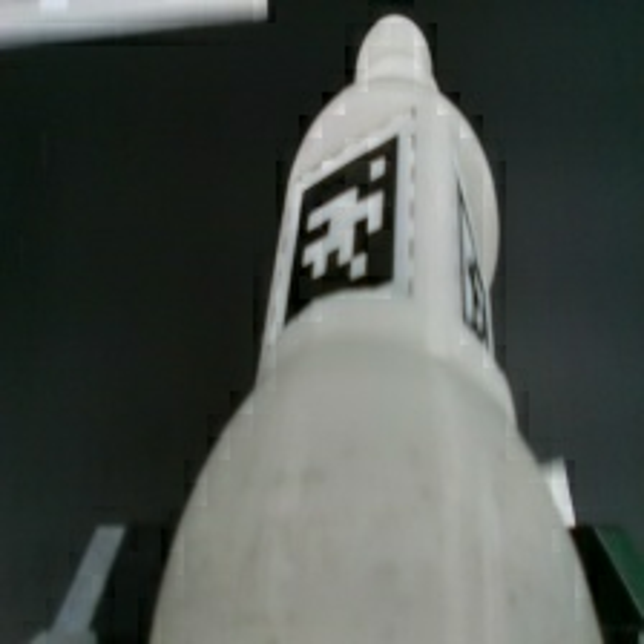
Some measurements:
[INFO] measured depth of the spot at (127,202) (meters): 0.201
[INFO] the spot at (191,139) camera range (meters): 0.210
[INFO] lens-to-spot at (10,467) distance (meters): 0.176
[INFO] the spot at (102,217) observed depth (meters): 0.199
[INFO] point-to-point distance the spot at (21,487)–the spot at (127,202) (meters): 0.076
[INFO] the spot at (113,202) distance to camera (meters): 0.201
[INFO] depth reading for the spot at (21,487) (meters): 0.175
